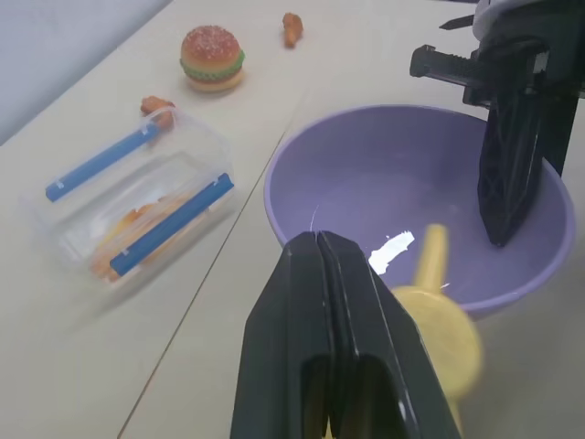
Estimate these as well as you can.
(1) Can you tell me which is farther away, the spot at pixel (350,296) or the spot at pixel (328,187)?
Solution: My answer is the spot at pixel (328,187).
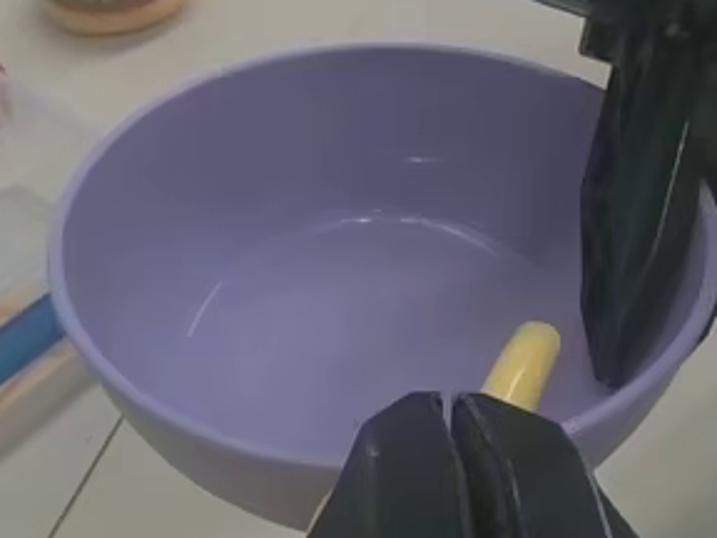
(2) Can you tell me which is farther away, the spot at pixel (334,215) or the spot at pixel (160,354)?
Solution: My answer is the spot at pixel (334,215).
